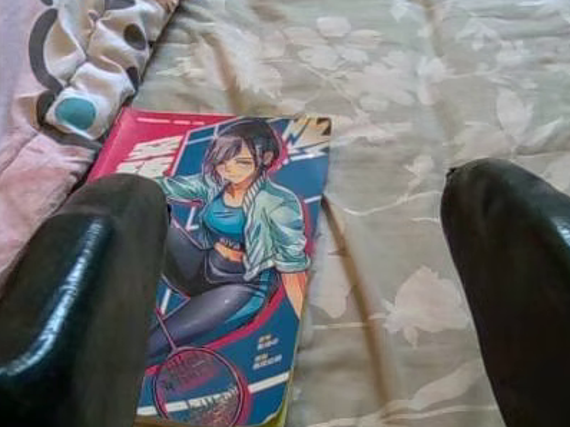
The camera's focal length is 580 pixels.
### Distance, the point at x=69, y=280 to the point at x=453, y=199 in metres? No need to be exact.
approx 0.06m

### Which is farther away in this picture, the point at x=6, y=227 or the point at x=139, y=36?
It's the point at x=139, y=36.

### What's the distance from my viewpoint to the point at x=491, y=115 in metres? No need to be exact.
Roughly 0.40m from the viewpoint.

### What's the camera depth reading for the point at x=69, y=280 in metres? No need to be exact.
Approximately 0.06m.

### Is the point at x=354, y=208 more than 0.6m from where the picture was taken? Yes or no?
No.

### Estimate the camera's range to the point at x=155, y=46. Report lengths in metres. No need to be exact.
Depth: 0.46m.

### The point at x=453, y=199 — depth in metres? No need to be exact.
Looks like 0.10m.

